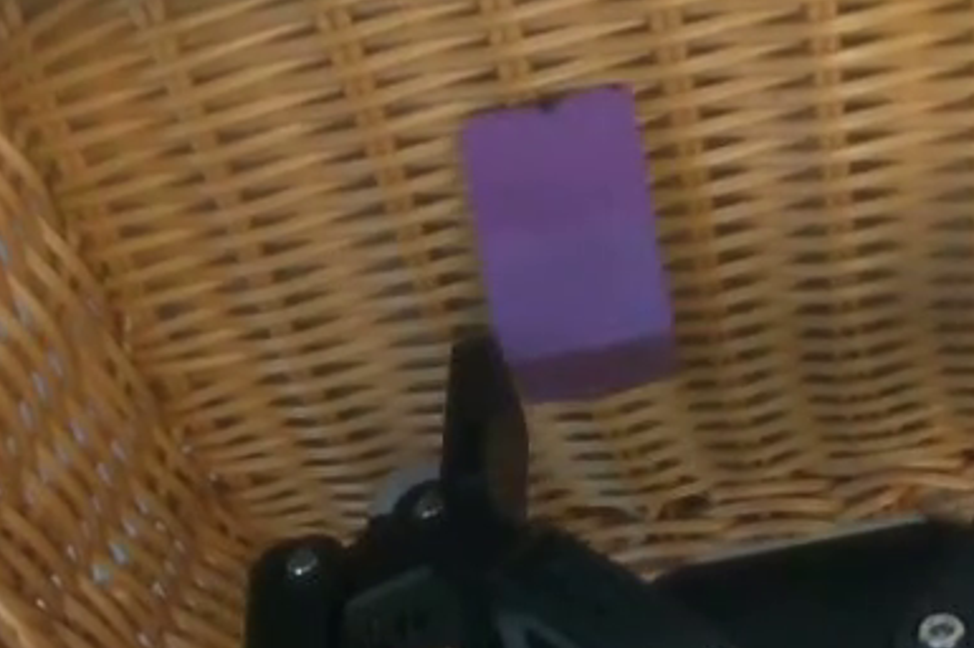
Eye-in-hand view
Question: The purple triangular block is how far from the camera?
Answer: around 26.1 centimeters

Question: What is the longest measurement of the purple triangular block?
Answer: around 5.4 centimeters

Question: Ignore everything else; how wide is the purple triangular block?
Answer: around 3.1 centimeters

